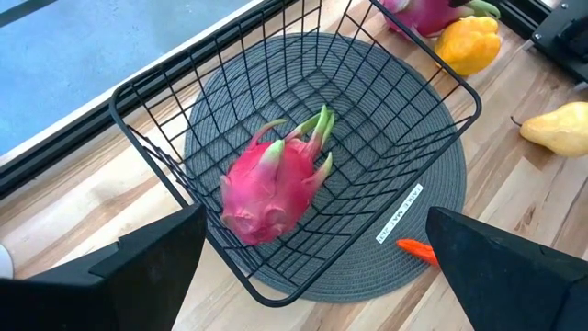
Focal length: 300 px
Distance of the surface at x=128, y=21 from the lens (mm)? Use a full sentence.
The range from the camera to the surface at x=128, y=21 is 1540 millimeters.

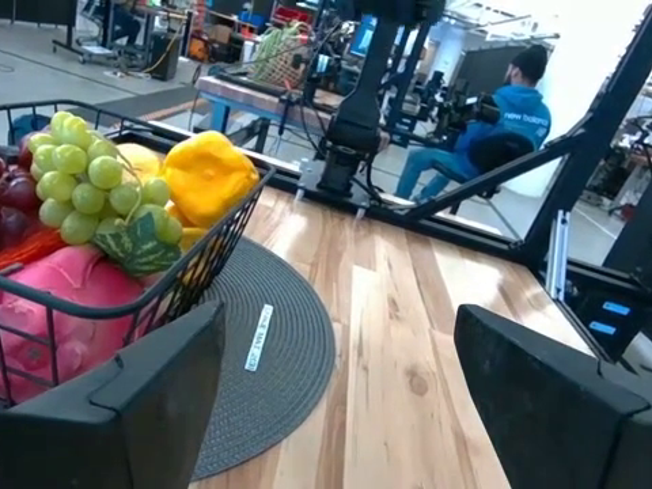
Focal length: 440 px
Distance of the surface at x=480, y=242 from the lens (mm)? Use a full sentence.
The range from the camera to the surface at x=480, y=242 is 783 millimeters.

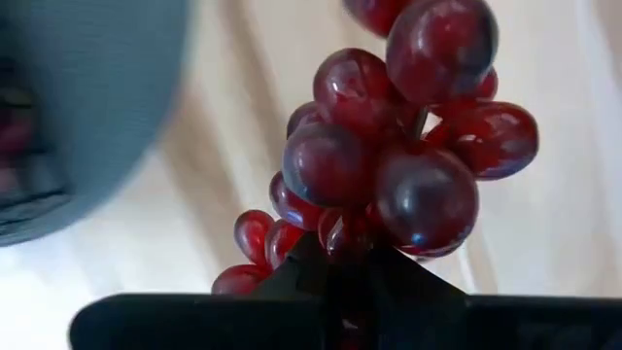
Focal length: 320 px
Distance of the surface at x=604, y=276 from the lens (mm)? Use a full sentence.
The range from the camera to the surface at x=604, y=276 is 203 millimeters.

